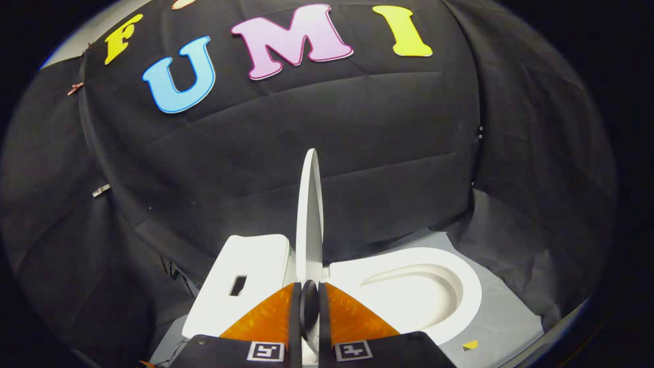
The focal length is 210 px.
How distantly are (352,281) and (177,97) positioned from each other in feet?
3.246

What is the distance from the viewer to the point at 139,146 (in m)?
0.663

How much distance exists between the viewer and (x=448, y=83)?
0.704 meters

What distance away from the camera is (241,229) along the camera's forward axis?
3.302 ft

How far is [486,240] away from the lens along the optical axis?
966mm

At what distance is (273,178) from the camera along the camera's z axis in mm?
872

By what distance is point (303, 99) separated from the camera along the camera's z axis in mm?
711

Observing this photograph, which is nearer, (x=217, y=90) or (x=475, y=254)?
(x=217, y=90)

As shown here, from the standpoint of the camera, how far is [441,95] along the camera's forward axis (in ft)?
2.402

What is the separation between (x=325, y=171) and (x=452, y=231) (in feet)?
3.701

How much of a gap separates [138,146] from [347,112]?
3.114 ft

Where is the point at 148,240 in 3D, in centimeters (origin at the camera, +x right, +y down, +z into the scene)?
(-105.7, 37.3, 86.8)

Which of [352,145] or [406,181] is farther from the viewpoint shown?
[406,181]

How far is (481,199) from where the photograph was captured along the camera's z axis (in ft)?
3.238

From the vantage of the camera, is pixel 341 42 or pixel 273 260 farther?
pixel 341 42

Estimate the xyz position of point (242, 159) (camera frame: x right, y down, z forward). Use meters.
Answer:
(-0.339, -0.117, 0.805)

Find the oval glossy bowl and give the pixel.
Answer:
(410, 291)

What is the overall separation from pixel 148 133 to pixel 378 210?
1181 millimetres
